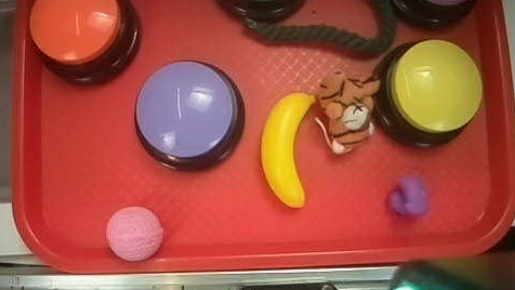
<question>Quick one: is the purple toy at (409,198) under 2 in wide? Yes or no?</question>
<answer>yes</answer>
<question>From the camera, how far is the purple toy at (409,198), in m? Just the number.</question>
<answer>0.270</answer>
